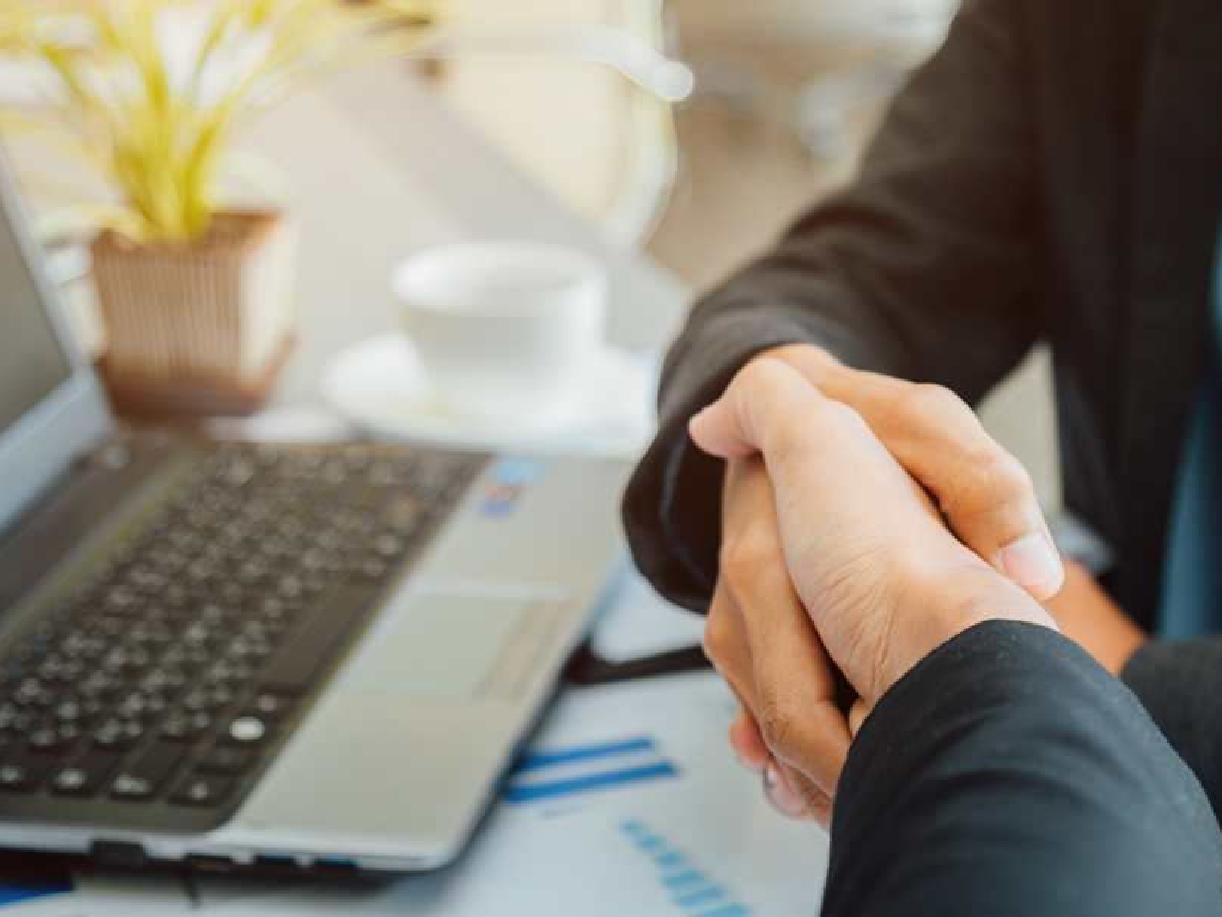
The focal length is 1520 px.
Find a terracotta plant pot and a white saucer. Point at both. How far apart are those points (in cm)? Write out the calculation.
Terracotta plant pot: pixel (197, 316), depth ≈ 68.6 cm
White saucer: pixel (424, 421), depth ≈ 67.5 cm
Gap across the image ≈ 11.5 cm
Depth gap = 68.6 − 67.5 = 1.1 cm
Distance = √(gap across the image² + depth gap²) = √(11.5² + 1.1²) = 11.6 cm
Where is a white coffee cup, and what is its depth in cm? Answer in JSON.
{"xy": [505, 325], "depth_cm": 64.6}
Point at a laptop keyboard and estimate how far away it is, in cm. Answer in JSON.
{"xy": [197, 628], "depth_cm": 49.0}
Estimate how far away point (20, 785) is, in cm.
42.3
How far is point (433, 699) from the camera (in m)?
0.474
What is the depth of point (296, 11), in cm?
71.4
